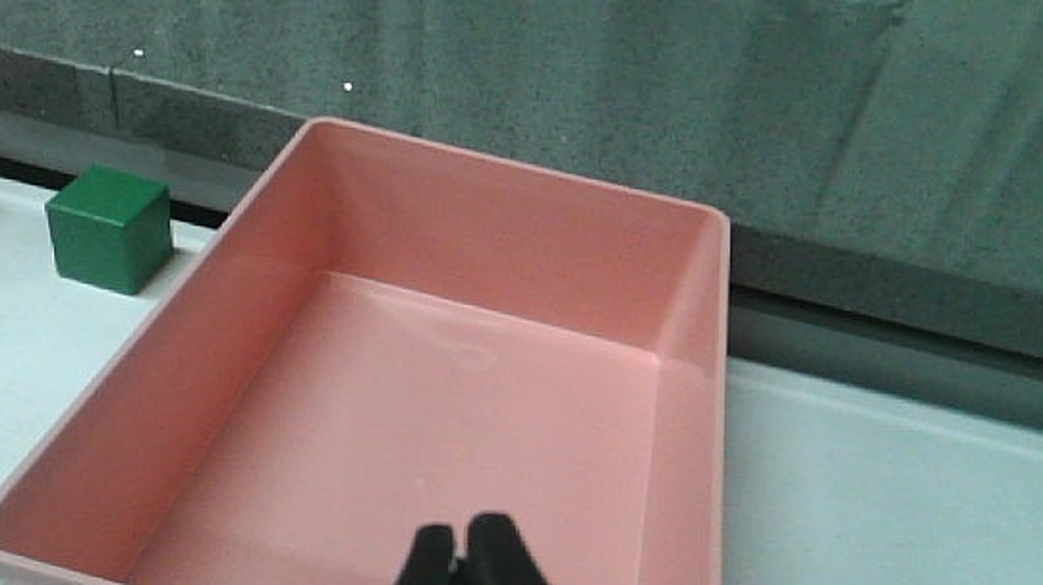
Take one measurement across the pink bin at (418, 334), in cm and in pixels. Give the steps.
Physical size: about 24.8 cm
Edge pixels: (51, 432), (721, 448)
Size in pixels = sqrt((721 - 51)^2 + (448 - 432)^2) = 670 px
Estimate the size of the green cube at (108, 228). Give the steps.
Physical size: about 6.7 cm
Edge pixels: (93, 285), (123, 173)
Size in pixels = sqrt((123 - 93)^2 + (285 - 173)^2) = 116 px
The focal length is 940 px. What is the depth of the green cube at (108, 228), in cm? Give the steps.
Depth = focal length * physical size / size in pixels = 940 * 6.7 / 116 = 54.3 cm
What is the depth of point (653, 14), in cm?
72.7
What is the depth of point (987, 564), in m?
0.471
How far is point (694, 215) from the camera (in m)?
0.506
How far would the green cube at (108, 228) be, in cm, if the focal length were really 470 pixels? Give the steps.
Depth = focal length * physical size / size in pixels = 470 * 6.7 / 116 = 27.1 cm
